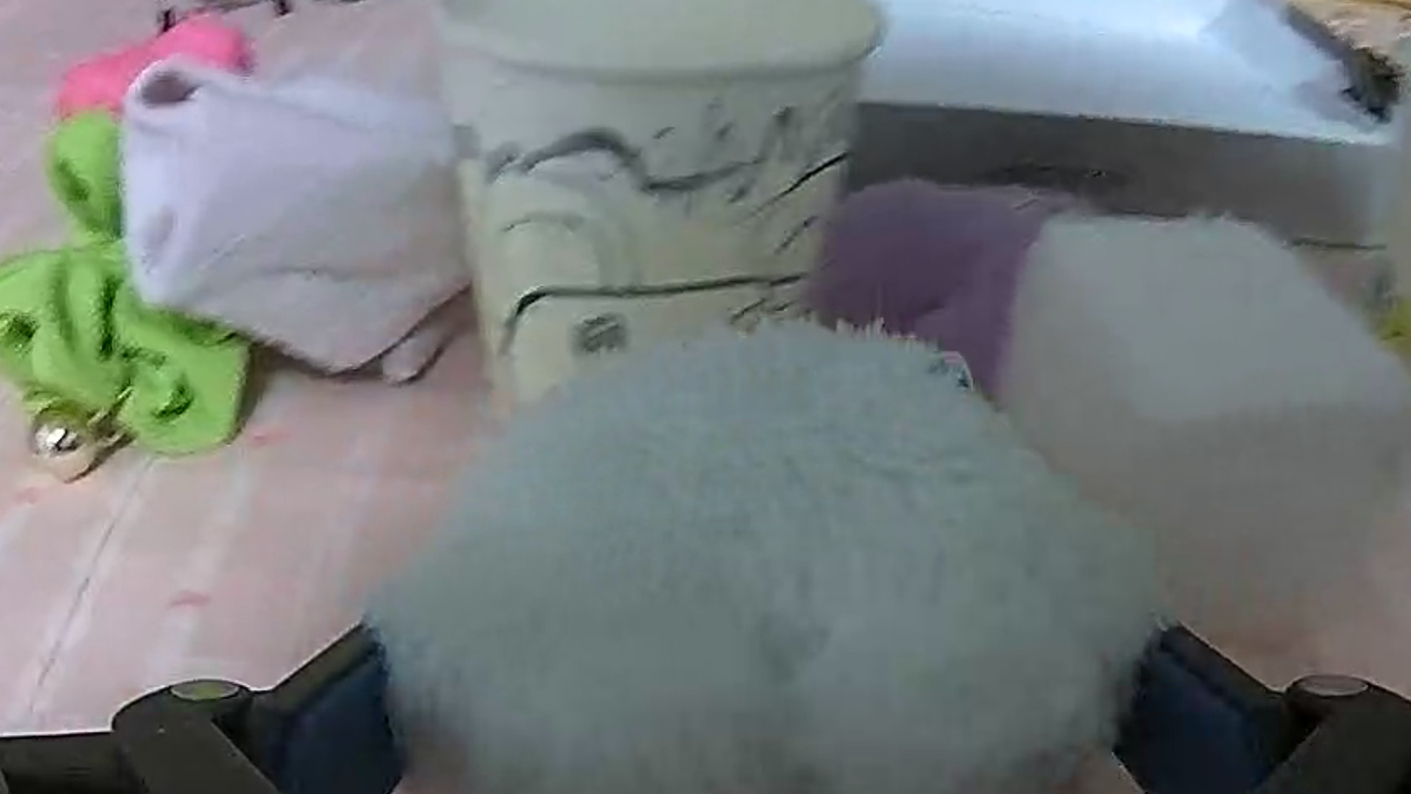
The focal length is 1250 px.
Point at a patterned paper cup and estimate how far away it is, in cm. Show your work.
Pixel: (652, 173)
Endpoints: (457, 183), (854, 129)
Size in the image = √((854 − 457)² + (183 − 129)²) = 401 px
Actual size ≈ 6.5 cm
Distance from the camera = focal length × actual size / size in the image = 1250 × 6.5 / 401 = 20.3 cm
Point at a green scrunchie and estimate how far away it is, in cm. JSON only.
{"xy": [117, 340], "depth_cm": 21.8}
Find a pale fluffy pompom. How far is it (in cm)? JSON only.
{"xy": [769, 590], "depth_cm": 12.3}
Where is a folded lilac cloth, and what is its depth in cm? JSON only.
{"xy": [285, 223], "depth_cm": 20.5}
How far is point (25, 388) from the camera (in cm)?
23.4
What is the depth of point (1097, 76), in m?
0.470
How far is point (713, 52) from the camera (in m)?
0.237
